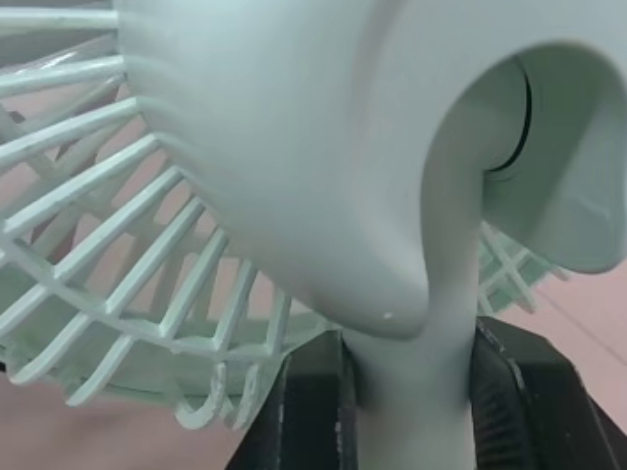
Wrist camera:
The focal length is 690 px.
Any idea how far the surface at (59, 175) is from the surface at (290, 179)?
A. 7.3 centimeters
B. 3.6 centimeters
B.

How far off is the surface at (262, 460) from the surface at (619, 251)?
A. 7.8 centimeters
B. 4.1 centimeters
B.

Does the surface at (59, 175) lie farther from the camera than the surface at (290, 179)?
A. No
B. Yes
B.

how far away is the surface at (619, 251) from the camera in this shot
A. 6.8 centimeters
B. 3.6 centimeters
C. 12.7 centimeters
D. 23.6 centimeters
A.

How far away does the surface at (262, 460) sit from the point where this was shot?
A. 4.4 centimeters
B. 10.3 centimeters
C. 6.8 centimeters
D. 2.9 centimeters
C.

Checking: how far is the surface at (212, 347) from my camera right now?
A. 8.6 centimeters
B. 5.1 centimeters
A.

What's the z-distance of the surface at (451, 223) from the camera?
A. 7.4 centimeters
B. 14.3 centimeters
A.

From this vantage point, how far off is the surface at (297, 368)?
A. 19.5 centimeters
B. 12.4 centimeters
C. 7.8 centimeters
C.

